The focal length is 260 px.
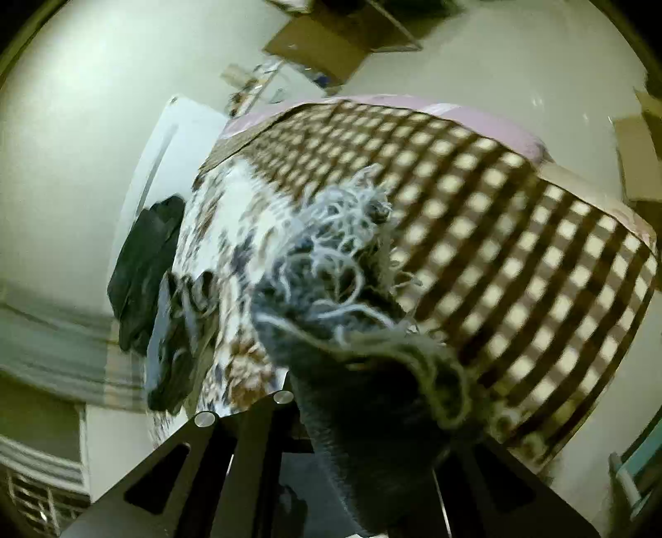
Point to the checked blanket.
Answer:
(517, 248)

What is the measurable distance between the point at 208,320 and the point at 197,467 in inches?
19.38

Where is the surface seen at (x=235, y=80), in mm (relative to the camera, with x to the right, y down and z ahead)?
(-737, -1573, 1441)

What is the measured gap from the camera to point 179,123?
1447mm

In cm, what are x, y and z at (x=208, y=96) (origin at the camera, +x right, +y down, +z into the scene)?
(-95.6, -146.0, 144.8)

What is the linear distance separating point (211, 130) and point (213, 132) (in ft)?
0.077

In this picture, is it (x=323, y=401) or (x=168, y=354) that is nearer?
(x=323, y=401)

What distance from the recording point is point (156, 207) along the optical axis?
1542 millimetres

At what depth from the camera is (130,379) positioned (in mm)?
1605

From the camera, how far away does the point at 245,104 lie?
56.04 inches

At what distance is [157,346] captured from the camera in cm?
52.1

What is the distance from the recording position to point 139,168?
1475mm

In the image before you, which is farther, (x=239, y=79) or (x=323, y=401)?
(x=239, y=79)

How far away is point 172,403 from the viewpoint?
515 millimetres

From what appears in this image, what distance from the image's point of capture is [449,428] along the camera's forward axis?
59 mm

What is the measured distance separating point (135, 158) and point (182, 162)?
438 mm

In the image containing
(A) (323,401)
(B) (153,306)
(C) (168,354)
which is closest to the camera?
(A) (323,401)

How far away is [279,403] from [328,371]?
2.0 cm
